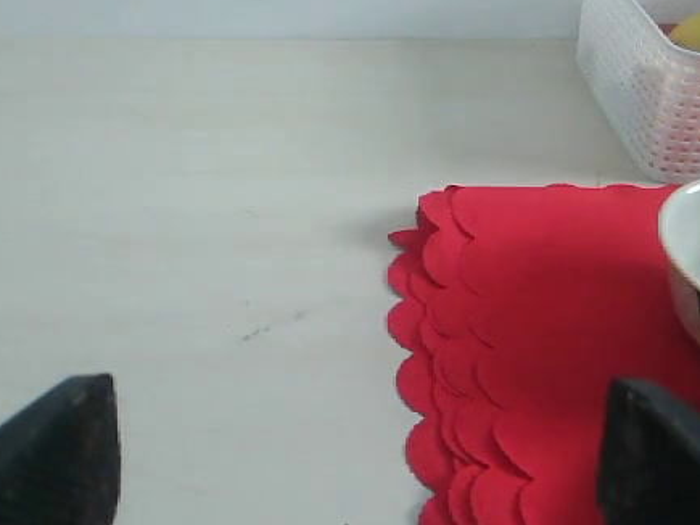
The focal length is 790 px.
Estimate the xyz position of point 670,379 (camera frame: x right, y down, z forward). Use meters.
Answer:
(0.133, 0.048, 0.332)

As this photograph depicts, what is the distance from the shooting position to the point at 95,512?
113 mm

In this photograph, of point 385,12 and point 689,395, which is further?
point 385,12

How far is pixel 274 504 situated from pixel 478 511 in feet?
0.238

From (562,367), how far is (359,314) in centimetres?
9.4

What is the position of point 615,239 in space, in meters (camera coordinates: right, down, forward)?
(0.135, -0.012, 0.403)

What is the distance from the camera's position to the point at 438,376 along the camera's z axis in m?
0.335

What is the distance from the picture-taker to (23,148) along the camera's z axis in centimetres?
48.3

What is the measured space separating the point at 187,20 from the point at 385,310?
350mm

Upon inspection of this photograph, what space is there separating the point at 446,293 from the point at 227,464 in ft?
0.426

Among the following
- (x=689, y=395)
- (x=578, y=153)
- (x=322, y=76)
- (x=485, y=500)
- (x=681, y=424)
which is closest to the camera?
(x=681, y=424)

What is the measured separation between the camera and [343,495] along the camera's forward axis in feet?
0.967

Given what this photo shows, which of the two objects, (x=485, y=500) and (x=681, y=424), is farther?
(x=485, y=500)

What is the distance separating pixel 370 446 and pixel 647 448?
0.215m

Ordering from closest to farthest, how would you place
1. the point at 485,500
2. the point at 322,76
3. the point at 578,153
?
the point at 485,500 → the point at 578,153 → the point at 322,76

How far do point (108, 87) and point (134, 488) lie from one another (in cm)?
33.9

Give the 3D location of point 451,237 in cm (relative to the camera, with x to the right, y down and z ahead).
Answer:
(5.1, -1.3, 40.0)

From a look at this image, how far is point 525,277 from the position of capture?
1.250 ft

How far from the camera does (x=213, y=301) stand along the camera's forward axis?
0.377 m

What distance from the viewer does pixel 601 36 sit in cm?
53.6

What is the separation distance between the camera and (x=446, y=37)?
2.074ft

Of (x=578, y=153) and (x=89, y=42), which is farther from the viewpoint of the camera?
(x=89, y=42)

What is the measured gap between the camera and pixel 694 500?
0.093m
